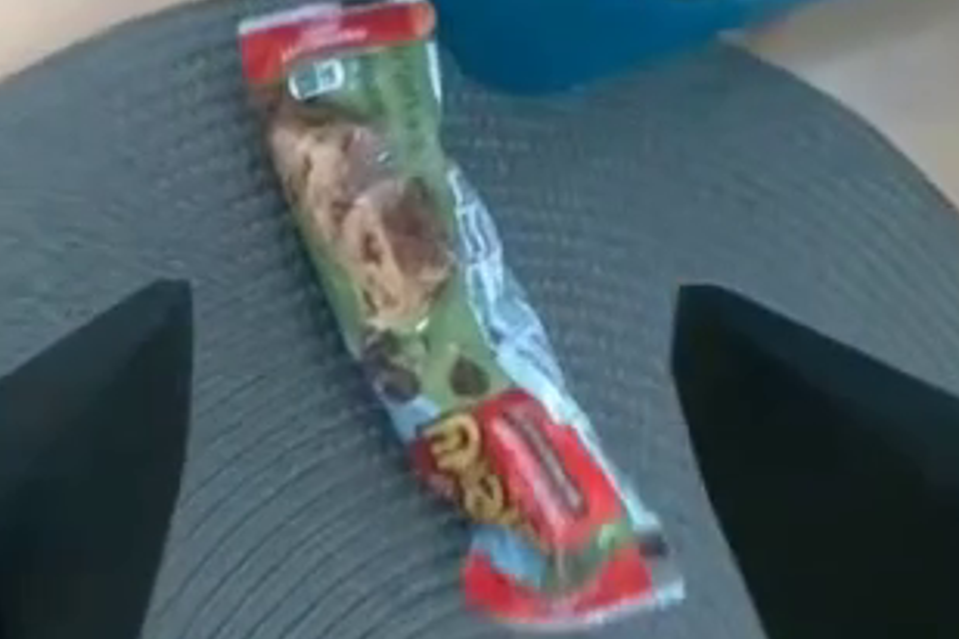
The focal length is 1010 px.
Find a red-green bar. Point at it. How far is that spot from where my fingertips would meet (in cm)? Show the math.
Where the fingertips would meet: pixel (434, 362), depth ~ 10.9 cm
Red-green bar: pixel (448, 355), depth ~ 18.8 cm
Ahead = object depth - fingertip depth = 18.8 - 10.9 = 7.9 cm
Right of the fingertips ~ 1.0 cm
Down from the fingertips ~ 1.2 cm
Distance = sqrt(ahead**2 + right**2 + down**2) = sqrt(7.9**2 + 1.0**2 + 1.2**2) = 8.1 cm
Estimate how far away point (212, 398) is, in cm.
19.7
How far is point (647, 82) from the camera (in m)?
0.239
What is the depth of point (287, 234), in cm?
20.8
